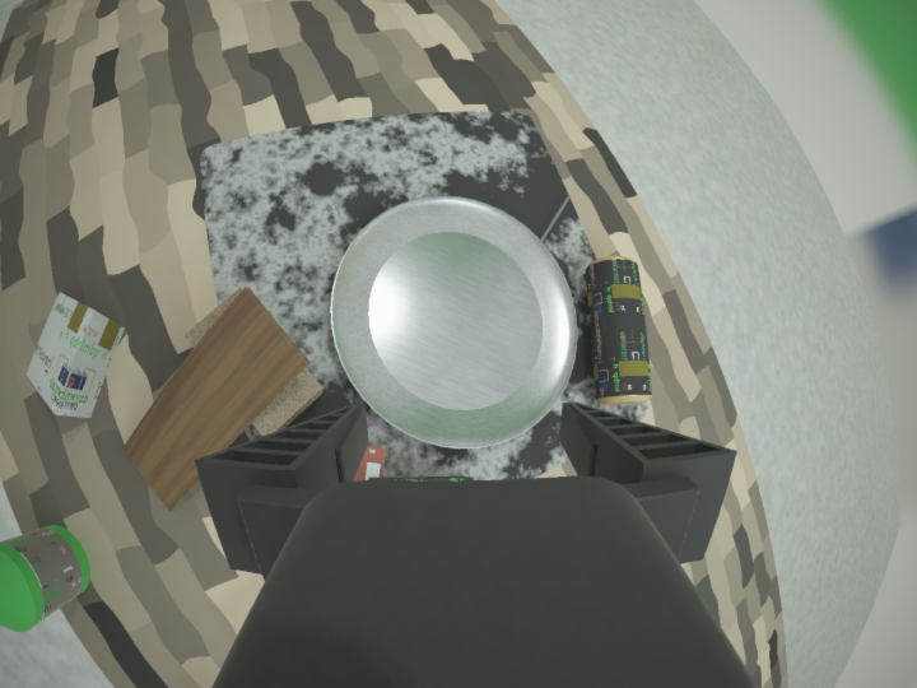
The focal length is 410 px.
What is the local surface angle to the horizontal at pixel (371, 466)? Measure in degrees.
0°
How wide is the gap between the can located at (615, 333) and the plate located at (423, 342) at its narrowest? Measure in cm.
1.6 centimetres
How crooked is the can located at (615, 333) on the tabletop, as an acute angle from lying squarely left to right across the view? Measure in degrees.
90°
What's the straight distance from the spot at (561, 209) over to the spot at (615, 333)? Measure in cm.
14.7 centimetres
